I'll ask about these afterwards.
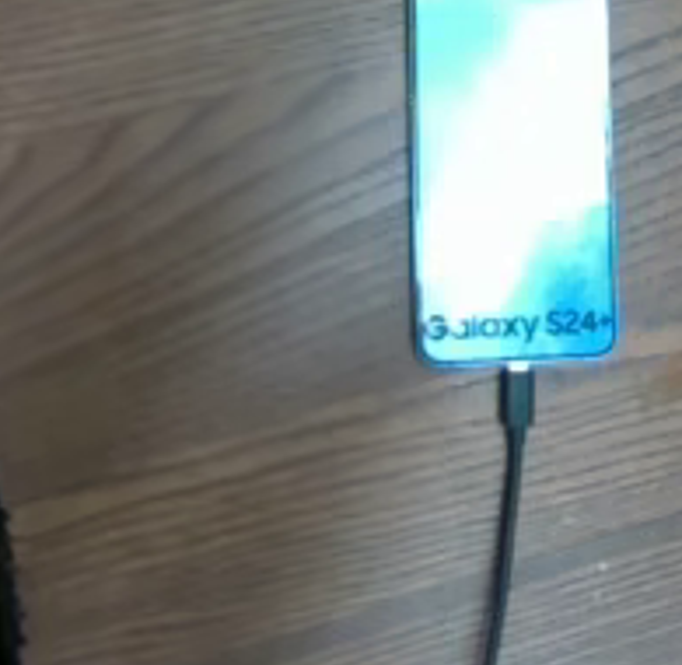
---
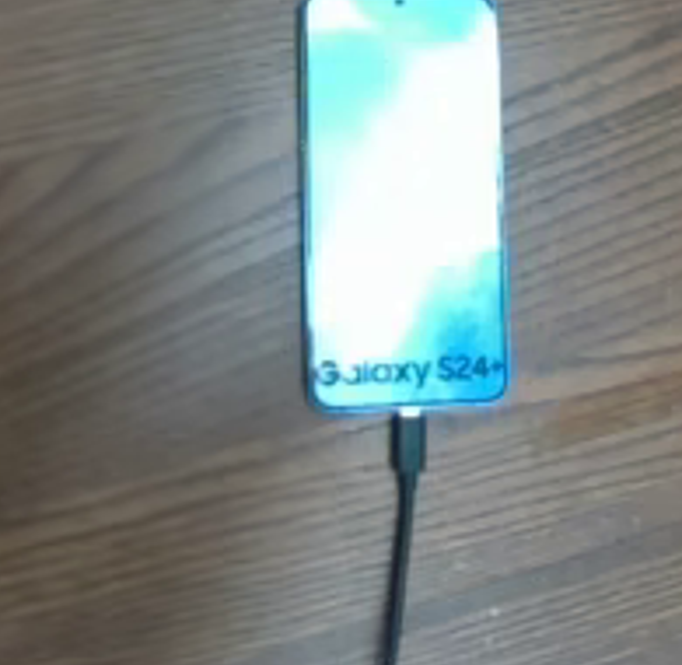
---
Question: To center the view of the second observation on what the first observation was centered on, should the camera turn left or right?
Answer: left

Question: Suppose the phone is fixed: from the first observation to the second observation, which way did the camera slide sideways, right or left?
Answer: right

